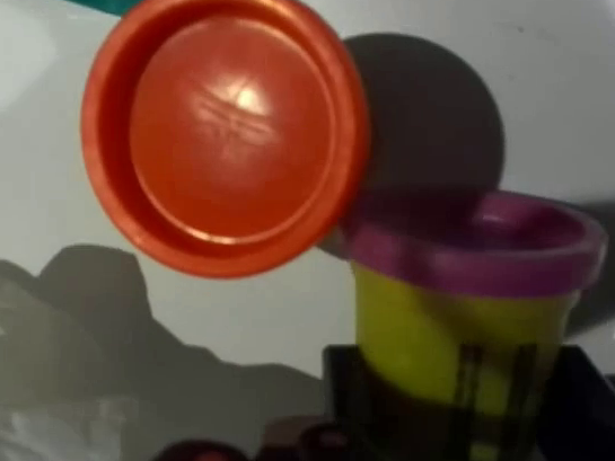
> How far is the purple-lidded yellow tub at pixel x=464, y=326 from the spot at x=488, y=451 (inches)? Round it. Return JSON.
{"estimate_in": 1}
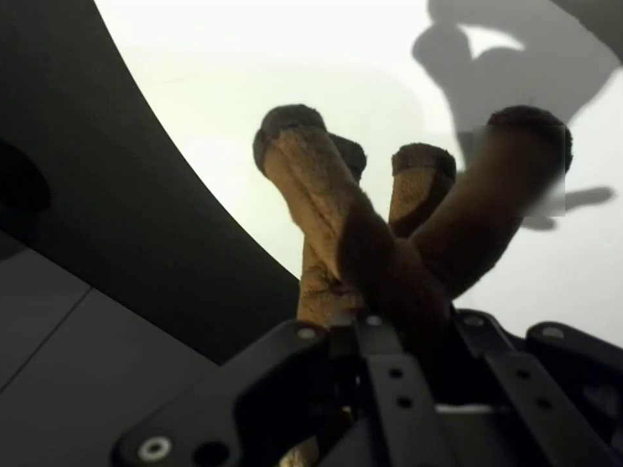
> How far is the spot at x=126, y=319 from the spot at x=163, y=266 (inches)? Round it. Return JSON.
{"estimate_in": 12}
